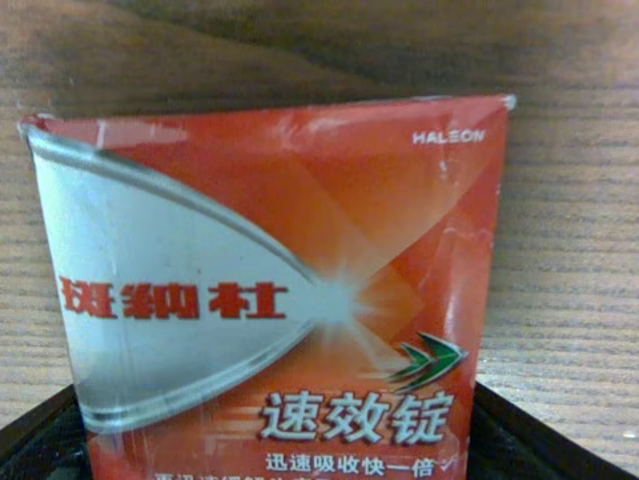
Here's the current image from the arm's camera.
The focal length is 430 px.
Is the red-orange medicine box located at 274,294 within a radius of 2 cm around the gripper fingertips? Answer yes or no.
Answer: no
